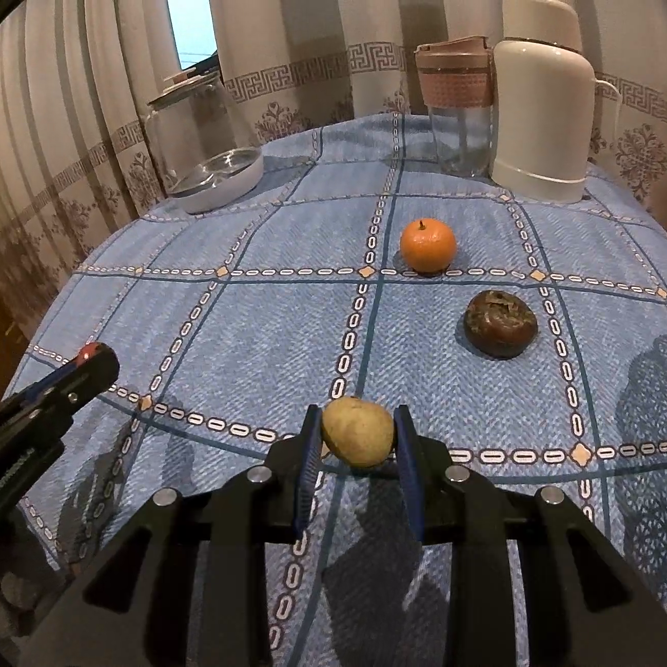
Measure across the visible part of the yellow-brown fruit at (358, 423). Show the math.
True span ≈ 2.6 cm
Endpoints: (353, 467), (361, 399)
Span in the image = sqrt((361 - 353)^2 + (467 - 399)^2) = 68 px
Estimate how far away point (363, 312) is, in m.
0.200
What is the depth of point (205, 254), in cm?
27.9
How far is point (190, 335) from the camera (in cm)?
21.1
